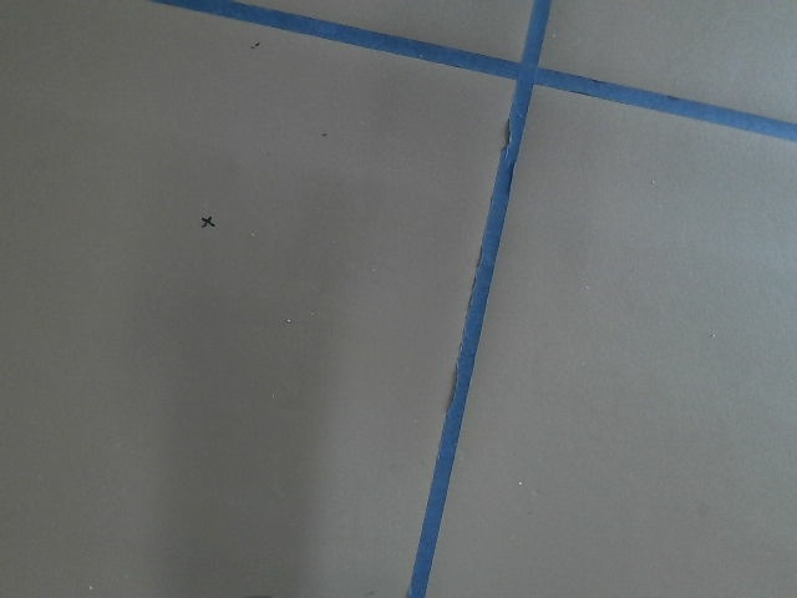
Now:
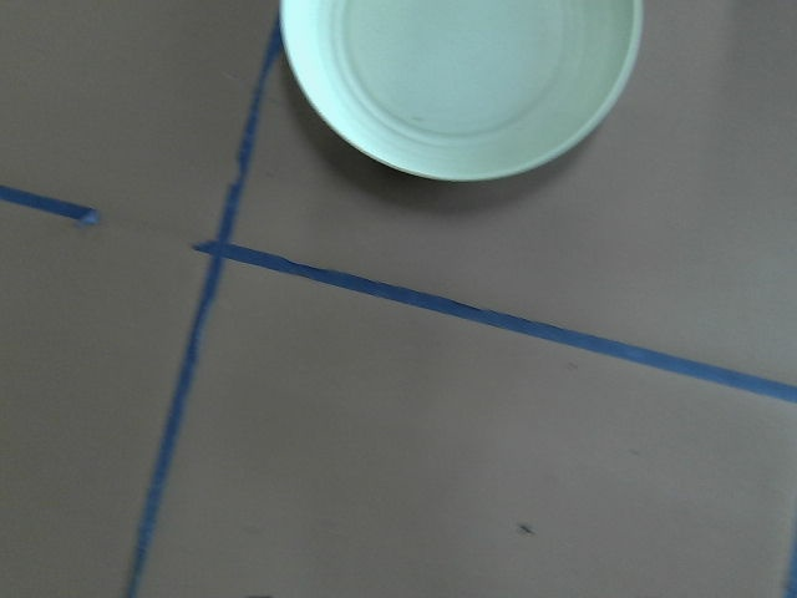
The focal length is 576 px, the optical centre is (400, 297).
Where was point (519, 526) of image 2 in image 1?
[205, 225]
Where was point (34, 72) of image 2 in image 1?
out of view
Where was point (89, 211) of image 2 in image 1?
out of view
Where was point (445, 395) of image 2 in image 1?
[116, 86]
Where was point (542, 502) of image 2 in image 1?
[229, 198]
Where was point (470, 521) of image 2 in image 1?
[150, 223]
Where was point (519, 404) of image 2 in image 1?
[200, 92]
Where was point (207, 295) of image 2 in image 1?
out of view
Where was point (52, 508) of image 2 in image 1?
out of view
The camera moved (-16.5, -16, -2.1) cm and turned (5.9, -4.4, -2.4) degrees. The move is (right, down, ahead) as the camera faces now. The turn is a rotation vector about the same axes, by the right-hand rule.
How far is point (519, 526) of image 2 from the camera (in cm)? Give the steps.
In image 1: (205, 225)
Lens distortion: small
Without the rotation = (205, 225) rotated by (-5.9, 4.4, 2.4) degrees = (256, 279)
Disparity in x = 256 - 519 = -263 px
Pixels from centre = 256 - 400 = -144 px
Depth = (focal length · move right - pixels from centre · move ahead) / disparity = (576 · (-16.5) - (-144) · (-2.1)) / (-263) = (-9504 - 302.4) / (-263) = -9806.4 / (-263) = 37.3 cm
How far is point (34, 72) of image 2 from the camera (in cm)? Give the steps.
In image 1: out of view, so can't triangulate
Depth by eye ≈ 41.5 cm
